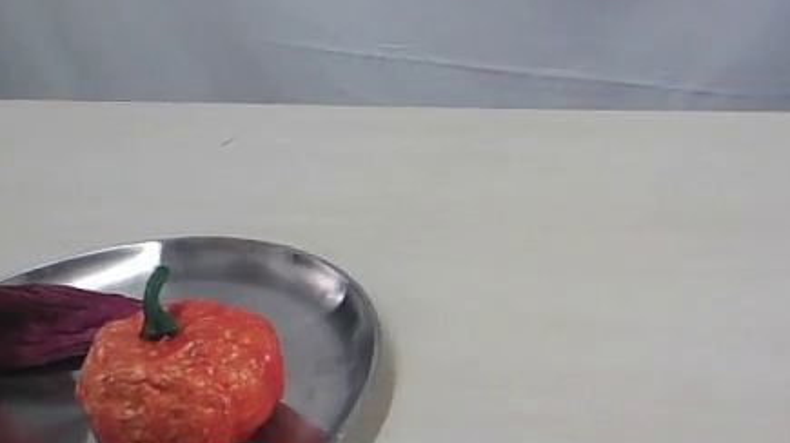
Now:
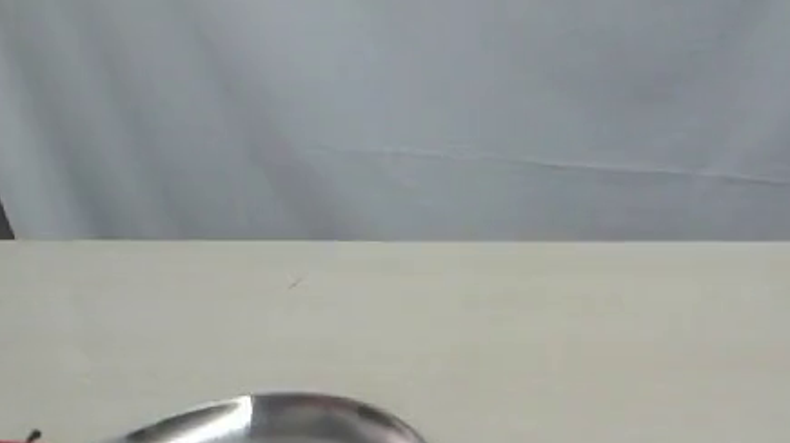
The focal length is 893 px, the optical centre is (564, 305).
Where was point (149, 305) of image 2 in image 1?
[60, 158]
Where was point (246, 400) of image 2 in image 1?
[153, 244]
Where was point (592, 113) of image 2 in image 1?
out of view
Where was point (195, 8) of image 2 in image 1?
out of view
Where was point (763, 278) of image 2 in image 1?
[746, 146]
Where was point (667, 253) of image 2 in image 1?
[641, 121]
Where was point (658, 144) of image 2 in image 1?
[634, 35]
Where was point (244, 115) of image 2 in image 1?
out of view
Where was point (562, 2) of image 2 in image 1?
out of view
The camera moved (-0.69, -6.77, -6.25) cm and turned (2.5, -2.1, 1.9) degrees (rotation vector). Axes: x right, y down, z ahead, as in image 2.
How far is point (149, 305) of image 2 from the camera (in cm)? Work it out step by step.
In image 1: (60, 158)
Lens distortion: small
With the camera's turn undone = (60, 158) rotated by (-2.5, 2.1, -1.9) degrees = (101, 216)
Shift in y = 216 - 305 = -89 px
Pixels from centre = 216 - 305 = -89 px
Depth = (focal length · move down - pixels from centre · move ahead) / shift = (893 · (-6.77) - (-89) · (-6.25)) / (-89) = (-6045.61 - 556.25) / (-89) = -6601.86 / (-89) = 74.2 cm
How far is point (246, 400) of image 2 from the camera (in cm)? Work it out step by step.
In image 1: (153, 244)
Lens distortion: small
With the camera's turn undone = (153, 244) rotated by (-2.5, 2.1, -1.9) degrees = (192, 297)
Shift in y = 297 - 400 = -103 px
Pixels from centre = 297 - 305 = -8 px
Depth = (focal length · move down - pixels from centre · move ahead) / shift = (893 · (-6.77) - (-8) · (-6.25)) / (-103) = (-6045.61 - 50) / (-103) = -6095.61 / (-103) = 59.2 cm
